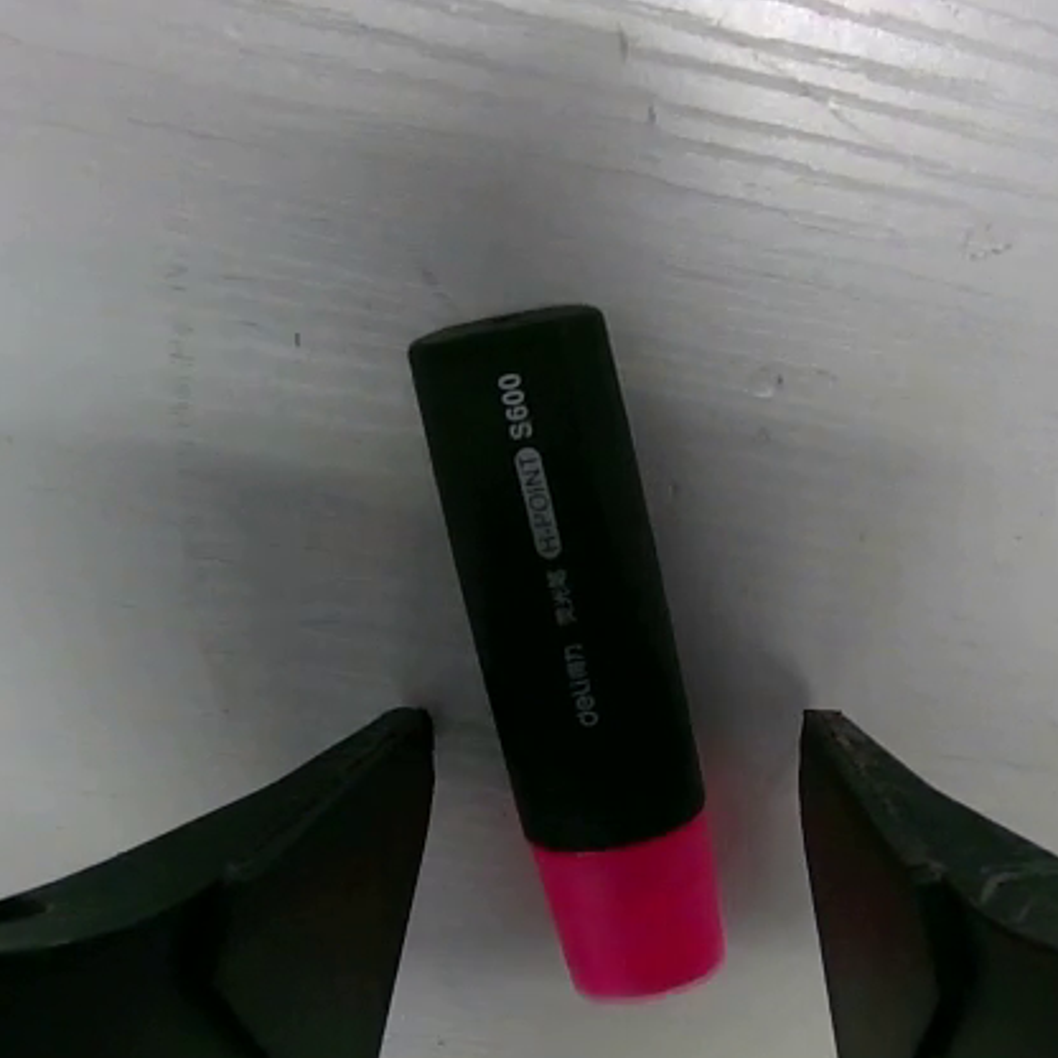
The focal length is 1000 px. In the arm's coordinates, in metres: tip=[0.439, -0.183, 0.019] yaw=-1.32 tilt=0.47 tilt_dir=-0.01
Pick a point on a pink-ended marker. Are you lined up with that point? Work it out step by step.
Pink-ended marker: at (565, 632)
Where the gripper would land: (611, 729)
Error right in the picture ≈ -0.006 m
Error up in the picture ≈ 0.022 m
Picture right, in the arm's axes = (cos(yaw), sin(yaw)) = (cos(-1.32), sin(-1.32)) = (0.248, -0.969)
Picture up, in the arm's axes = (-sin(yaw), cos(yaw)) = (0.969, 0.248)
Move = error right · picture right + error up · picture up = -0.006 · (0.248, -0.969) + 0.022 · (0.969, 0.248) = (0.020, 0.011) m
Target = tip + move = (0.439, -0.183) + (0.020, 0.011) = (0.459, -0.172) m
Distance to move = √(0.020² + 0.011²) = 0.023 m
Lined up (within 0.02 m)? 0.023 ≥ 0.02, so no
